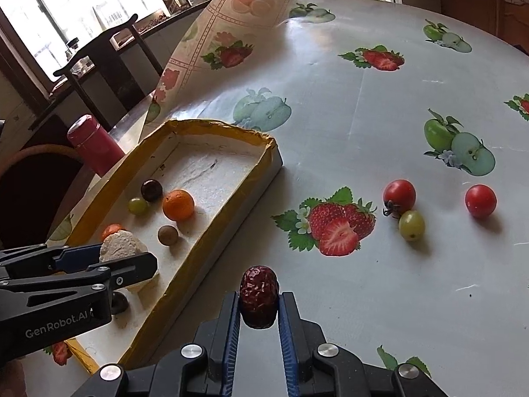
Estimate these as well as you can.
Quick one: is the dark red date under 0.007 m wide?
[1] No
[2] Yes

[1]

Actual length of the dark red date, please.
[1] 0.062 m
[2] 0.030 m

[2]

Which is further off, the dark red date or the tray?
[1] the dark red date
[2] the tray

[2]

